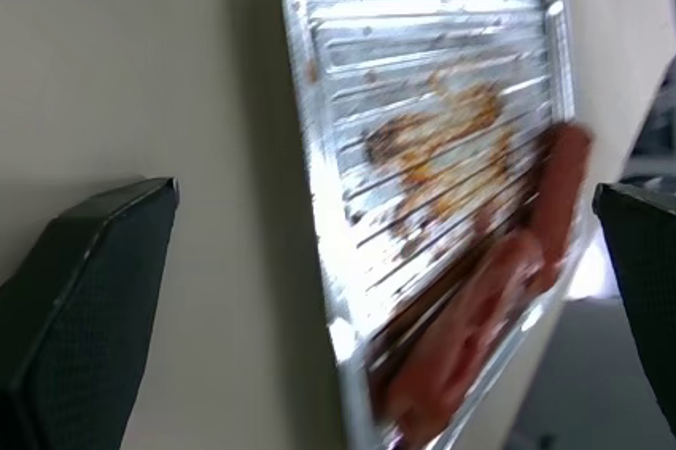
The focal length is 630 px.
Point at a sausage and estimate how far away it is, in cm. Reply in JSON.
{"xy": [568, 142], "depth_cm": 26.5}
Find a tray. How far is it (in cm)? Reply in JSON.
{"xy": [430, 62], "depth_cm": 18.5}
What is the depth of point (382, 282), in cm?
16.0
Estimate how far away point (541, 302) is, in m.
0.256
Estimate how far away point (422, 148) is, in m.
0.181
